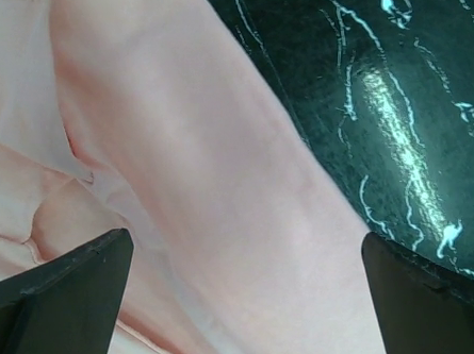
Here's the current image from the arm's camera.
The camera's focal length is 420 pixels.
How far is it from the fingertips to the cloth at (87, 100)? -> around 3.7 inches
